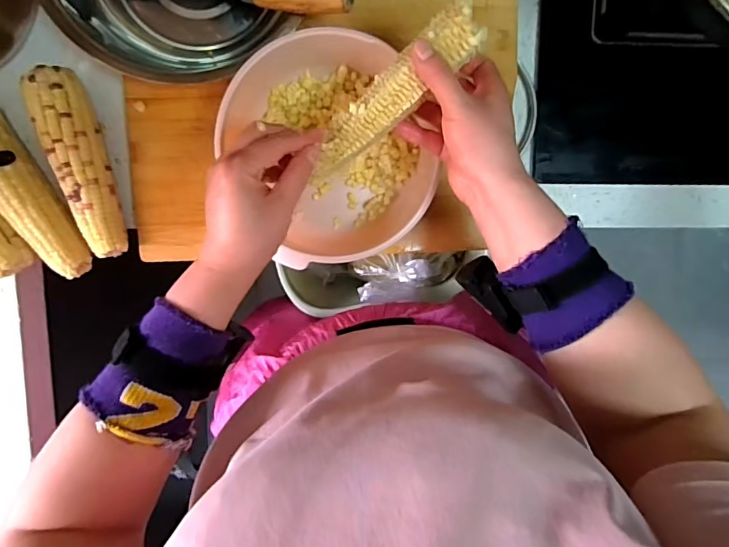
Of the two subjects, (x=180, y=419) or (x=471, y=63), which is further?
(x=471, y=63)

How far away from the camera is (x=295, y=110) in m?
0.495

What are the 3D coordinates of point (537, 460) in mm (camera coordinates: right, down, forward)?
(86, 92, 234)

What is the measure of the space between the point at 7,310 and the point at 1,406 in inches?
4.70

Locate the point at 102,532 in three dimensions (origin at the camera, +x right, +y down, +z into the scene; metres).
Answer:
(-0.174, 0.172, 0.314)

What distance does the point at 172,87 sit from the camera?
487mm

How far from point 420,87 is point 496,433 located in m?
0.261

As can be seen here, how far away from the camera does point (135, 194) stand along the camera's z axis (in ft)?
1.673

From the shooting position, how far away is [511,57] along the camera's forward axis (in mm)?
517

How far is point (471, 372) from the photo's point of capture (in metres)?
0.385

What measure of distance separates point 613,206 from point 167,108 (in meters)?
0.513

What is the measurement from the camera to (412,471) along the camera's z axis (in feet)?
0.767

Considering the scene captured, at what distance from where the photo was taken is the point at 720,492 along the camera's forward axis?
0.818 feet

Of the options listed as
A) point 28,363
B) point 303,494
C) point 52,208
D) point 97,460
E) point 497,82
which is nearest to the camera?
point 303,494

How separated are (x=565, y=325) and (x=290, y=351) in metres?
0.264

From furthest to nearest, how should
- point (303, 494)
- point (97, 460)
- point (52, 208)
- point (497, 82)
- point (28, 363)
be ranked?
point (28, 363)
point (52, 208)
point (497, 82)
point (97, 460)
point (303, 494)

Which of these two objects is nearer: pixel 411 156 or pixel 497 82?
pixel 497 82

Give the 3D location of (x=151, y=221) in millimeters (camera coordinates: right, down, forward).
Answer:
(-229, -56, 507)

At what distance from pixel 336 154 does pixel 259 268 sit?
116 millimetres

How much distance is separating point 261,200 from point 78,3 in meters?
0.287

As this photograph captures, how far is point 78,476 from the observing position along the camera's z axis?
0.315 metres

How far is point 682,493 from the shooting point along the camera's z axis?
0.848 ft

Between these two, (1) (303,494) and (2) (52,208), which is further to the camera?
(2) (52,208)
